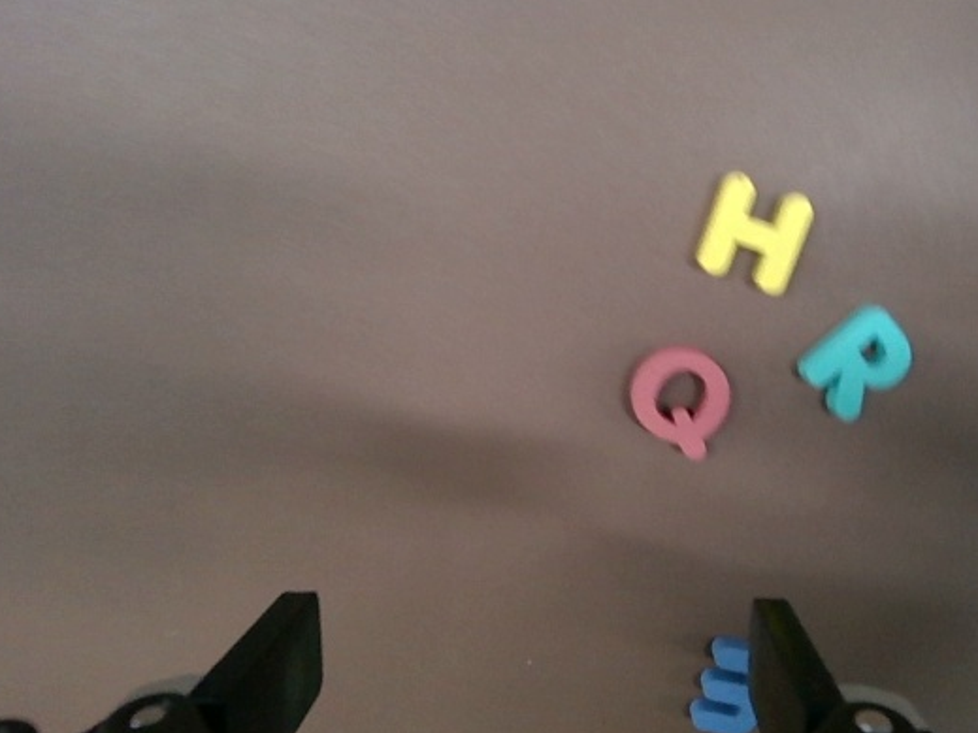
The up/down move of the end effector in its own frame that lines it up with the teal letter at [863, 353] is 2.2in up.
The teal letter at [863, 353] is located 6.0in from the end effector's fingertips.
